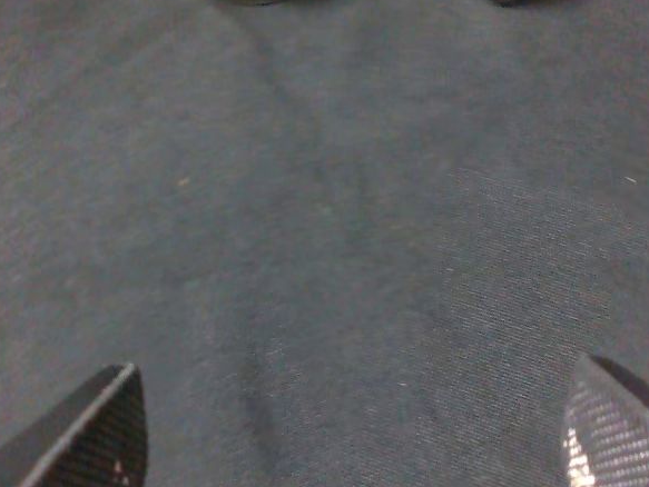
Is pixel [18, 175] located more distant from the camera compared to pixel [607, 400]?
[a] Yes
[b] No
a
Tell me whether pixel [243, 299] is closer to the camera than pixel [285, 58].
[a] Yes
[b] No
a
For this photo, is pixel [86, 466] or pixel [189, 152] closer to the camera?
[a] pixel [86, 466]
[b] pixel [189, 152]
a
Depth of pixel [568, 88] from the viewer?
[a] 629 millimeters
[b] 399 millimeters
b
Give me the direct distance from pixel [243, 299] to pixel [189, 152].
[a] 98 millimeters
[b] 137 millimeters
a
